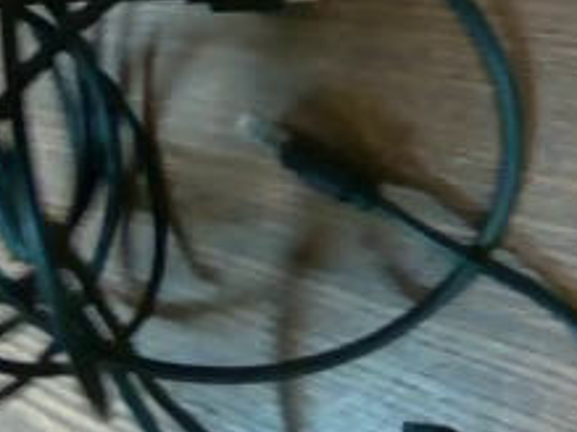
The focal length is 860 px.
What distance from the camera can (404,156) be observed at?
6.93 inches

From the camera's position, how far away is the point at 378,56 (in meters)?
0.175

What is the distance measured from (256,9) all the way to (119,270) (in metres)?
0.084

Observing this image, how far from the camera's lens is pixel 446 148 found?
171 millimetres

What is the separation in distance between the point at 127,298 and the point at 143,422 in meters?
0.033

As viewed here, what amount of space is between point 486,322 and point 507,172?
0.098ft

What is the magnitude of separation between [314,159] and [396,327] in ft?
0.126

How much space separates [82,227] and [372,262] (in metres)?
0.089

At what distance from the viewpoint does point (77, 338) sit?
17.2 centimetres

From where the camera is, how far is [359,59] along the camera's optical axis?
177 millimetres

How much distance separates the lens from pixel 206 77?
0.656 ft

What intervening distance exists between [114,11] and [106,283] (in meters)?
0.073

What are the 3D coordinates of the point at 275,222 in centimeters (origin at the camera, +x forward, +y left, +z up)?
(19.7, 0.4, -0.1)

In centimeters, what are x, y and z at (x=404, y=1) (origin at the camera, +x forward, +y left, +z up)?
(16.9, -2.2, 4.2)

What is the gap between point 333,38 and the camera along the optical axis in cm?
18.0

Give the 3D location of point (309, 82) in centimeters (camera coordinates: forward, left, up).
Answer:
(18.5, -0.4, 2.9)

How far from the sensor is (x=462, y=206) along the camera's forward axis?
0.560ft

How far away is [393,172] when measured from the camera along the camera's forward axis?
0.583 ft
